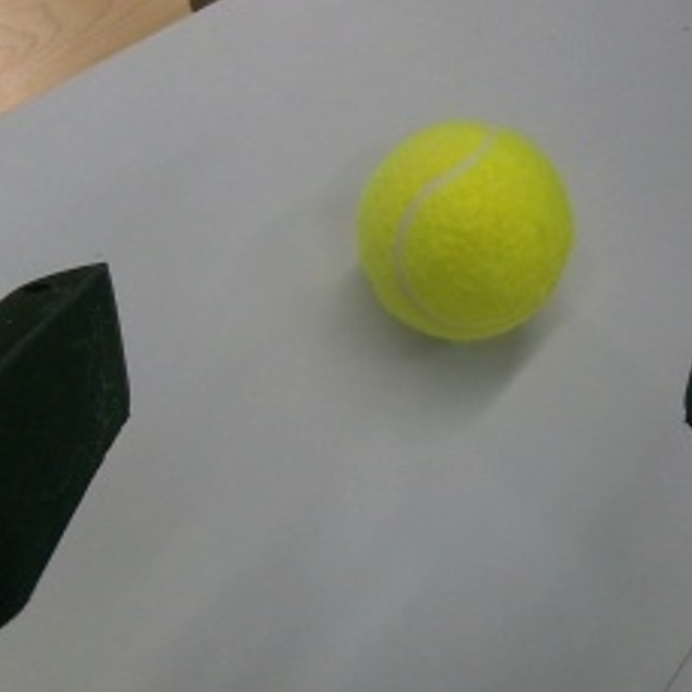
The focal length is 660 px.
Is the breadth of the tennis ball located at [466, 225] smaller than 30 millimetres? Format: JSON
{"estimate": false}
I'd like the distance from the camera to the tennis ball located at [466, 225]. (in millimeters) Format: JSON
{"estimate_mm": 176}
